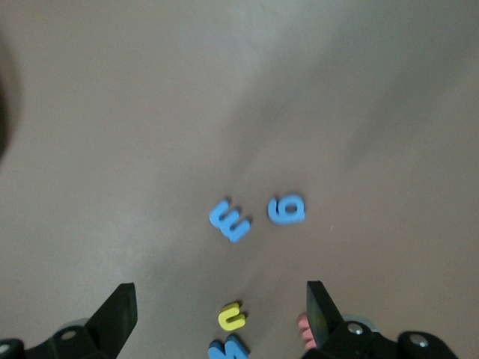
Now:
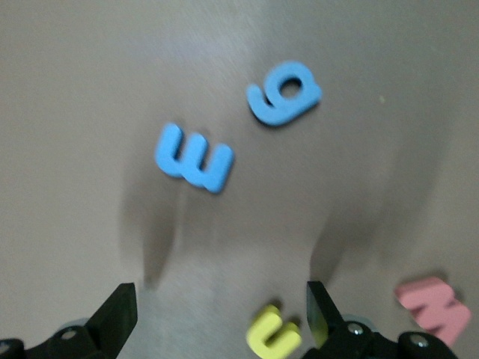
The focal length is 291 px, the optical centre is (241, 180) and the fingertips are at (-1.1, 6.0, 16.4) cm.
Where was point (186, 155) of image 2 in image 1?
[226, 220]
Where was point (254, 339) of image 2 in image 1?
[221, 317]
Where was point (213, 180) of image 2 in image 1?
[234, 236]
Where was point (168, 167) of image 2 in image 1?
[214, 221]
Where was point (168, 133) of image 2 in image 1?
[221, 206]
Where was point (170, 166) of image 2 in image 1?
[215, 221]
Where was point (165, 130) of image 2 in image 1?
[220, 204]
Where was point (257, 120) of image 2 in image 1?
[269, 217]
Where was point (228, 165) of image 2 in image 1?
[245, 232]
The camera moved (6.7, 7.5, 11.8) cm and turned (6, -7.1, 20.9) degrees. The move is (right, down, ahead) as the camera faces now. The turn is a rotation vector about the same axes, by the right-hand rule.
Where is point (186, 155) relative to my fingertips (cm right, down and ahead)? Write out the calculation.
Match in image 1: (226, 220)
Lens distortion: small
With the camera's turn undone = (226, 220) rotated by (-6, 7.1, -20.9) degrees = (283, 247)
Shift in x = 283 - 186 = 97 px
Pixels from centre = 283 - 241 = 42 px
Depth = (focal length * move right - pixels from centre * move ahead) / shift = (291 * 6.7 - 42 * 11.8) / 97 = (1949.7 - 495.6) / 97 = 1454.1 / 97 = 15.0 cm
Right of the camera = (x - centre x) * depth / focal length = (186 - 241) * 15.0 / 291 = -2.8 cm
Down from the camera = (y - centre y) * depth / focal length = (155 - 180) * 15.0 / 291 = -1.3 cm
From the fingertips = (right, down, depth) - fingertips = (-2.8, -1.3, 15.0) - (-1.1, 6.0, 16.4) = (-1.7, -7.3, -1.4) cm
Between the fingers? no
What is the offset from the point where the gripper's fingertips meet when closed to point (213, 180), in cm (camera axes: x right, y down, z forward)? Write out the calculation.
Match in image 1: (234, 236)
Lens distortion: small
With the camera's turn undone = (234, 236) rotated by (-6, 7.1, -20.9) degrees = (297, 261)
Shift in x = 297 - 213 = 84 px
Pixels from centre = 297 - 241 = 56 px
Depth = (focal length * move right - pixels from centre * move ahead) / shift = (291 * 6.7 - 56 * 11.8) / 84 = (1949.7 - 660.8) / 84 = 1288.9 / 84 = 15.3 cm
Right of the camera = (x - centre x) * depth / focal length = (213 - 241) * 15.3 / 291 = -1.5 cm
Down from the camera = (y - centre y) * depth / focal length = (180 - 180) * 15.3 / 291 = 0.0 cm
From the fingertips = (right, down, depth) - fingertips = (-1.5, 0.0, 15.3) - (-1.1, 6.0, 16.4) = (-0.4, -6.0, -1.1) cm
Between the fingers? no
